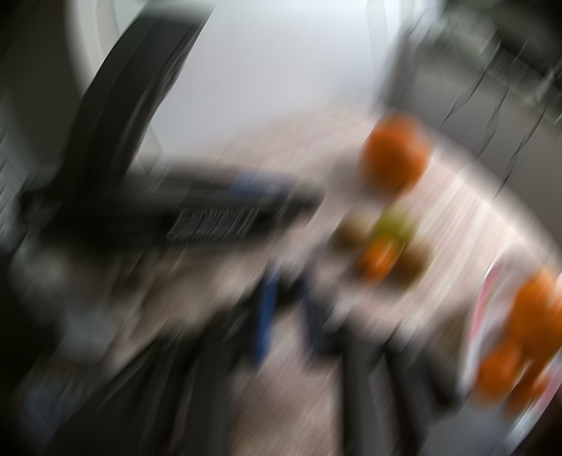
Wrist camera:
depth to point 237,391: 95 millimeters
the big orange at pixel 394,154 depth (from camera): 165 millimeters
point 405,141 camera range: 160 millimeters
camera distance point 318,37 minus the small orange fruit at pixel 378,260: 127 millimeters
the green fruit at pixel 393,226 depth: 142 millimeters
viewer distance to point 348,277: 141 millimeters
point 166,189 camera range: 71 millimeters
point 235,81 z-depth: 248 millimeters
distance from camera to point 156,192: 66 millimeters
